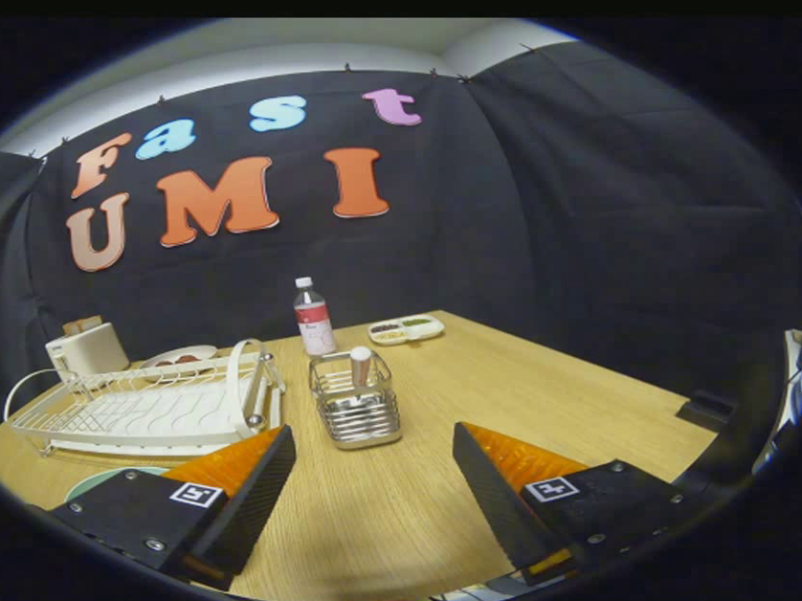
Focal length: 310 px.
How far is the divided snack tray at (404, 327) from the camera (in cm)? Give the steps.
Real span ≈ 16.3 cm
Edges: (370, 336), (443, 323)
Span in the image = sqrt((443 - 370)^2 + (336 - 323)^2) = 74 px
Distance = focal length * real span / span in the image = 310 * 16.3 / 74 = 68.3 cm
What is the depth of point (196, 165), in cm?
65.8
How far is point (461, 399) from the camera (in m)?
0.389
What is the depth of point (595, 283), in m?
0.698
